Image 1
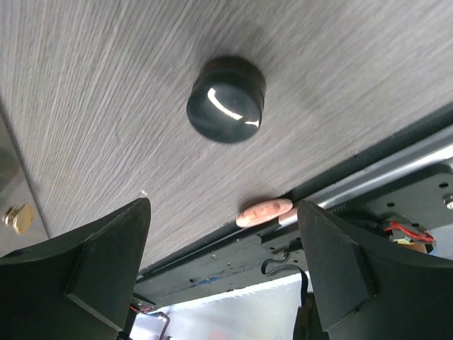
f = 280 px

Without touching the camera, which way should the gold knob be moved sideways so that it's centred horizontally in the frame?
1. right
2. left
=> 1
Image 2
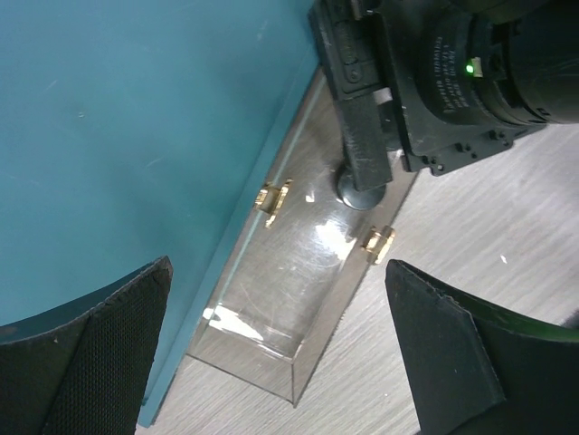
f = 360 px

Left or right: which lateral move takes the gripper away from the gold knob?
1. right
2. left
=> 2
